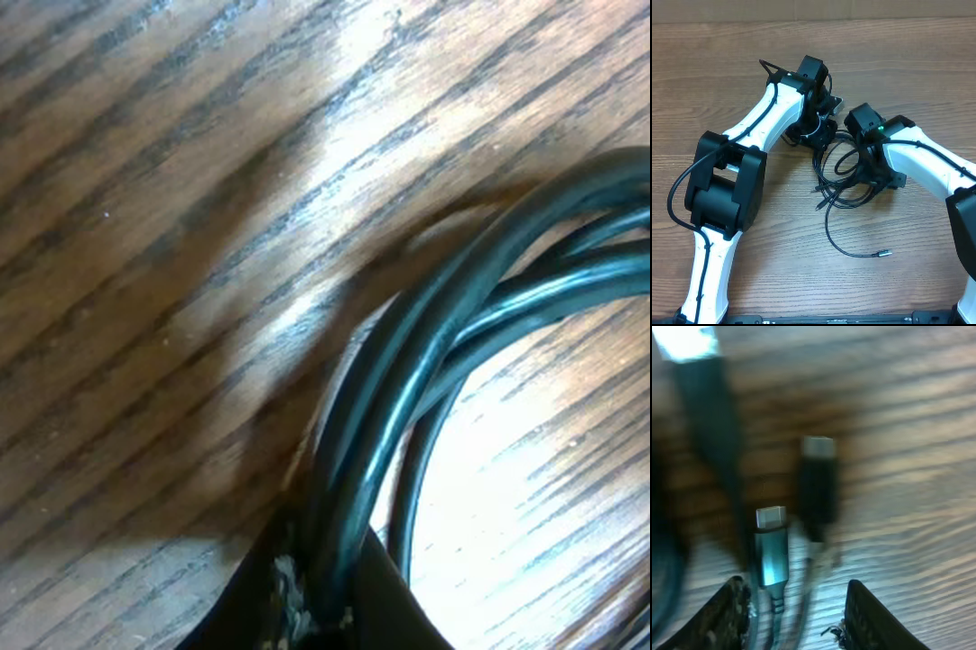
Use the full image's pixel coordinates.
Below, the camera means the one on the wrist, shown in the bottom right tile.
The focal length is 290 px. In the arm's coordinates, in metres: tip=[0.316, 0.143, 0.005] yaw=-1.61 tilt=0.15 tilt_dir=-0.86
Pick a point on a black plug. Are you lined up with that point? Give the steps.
Black plug: at (818, 484)
Spot straight below the gripper: (797, 570)
Gap right in the image: about 0.008 m
Gap up in the image: about 0.033 m
Image right, in the arm's axes = (cos(yaw), sin(yaw)) = (cos(-1.61), sin(-1.61)) = (-0.039, -0.999)
Image up, in the arm's axes = (-sin(yaw), cos(yaw)) = (0.999, -0.039)
Move = gap right * image right + gap up * image up = 0.008 * (-0.039, -0.999) + 0.033 * (0.999, -0.039) = (0.033, -0.009) m
Target = tip + move = (0.316, 0.143) + (0.033, -0.009) = (0.349, 0.134) m
Length of the move = sqrt(0.033^2 + (-0.009)^2) = 0.034 m
Lined up (within 0.02 m)? 0.034 >= 0.02, so no
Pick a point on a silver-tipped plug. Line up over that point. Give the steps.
Silver-tipped plug: at (771, 547)
Spot straight below the gripper: (797, 570)
Gap right in the image: about -0.009 m
Gap up in the image: about 0.014 m
Image right, in the arm's axes = (cos(yaw), sin(yaw)) = (cos(-1.61), sin(-1.61)) = (-0.039, -0.999)
Image up, in the arm's axes = (-sin(yaw), cos(yaw)) = (0.999, -0.039)
Move = gap right * image right + gap up * image up = -0.009 * (-0.039, -0.999) + 0.014 * (0.999, -0.039) = (0.014, 0.008) m
Target = tip + move = (0.316, 0.143) + (0.014, 0.008) = (0.330, 0.151) m
Length of the move = sqrt(0.014^2 + 0.008^2) = 0.016 m
Lined up to begin with (within 0.02 m)? 0.016 < 0.02, so yes
